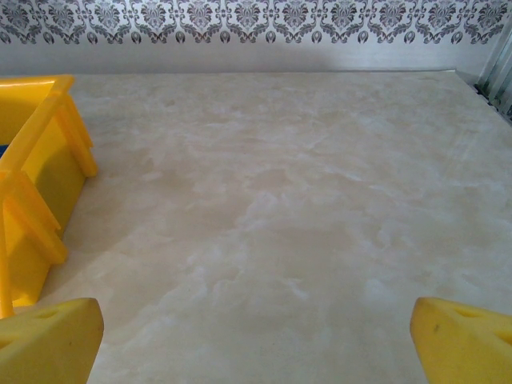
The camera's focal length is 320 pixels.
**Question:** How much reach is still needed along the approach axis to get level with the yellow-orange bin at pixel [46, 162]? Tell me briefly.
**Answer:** 127 mm or so.

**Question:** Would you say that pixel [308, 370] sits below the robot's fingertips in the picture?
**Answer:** Yes.

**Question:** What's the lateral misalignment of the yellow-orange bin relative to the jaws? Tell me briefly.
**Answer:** Something like 138 mm left.

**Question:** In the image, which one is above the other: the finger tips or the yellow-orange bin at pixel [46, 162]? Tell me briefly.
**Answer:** The yellow-orange bin at pixel [46, 162] appears above the finger tips in the image.

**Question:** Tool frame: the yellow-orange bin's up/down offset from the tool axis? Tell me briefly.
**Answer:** 3 mm up.

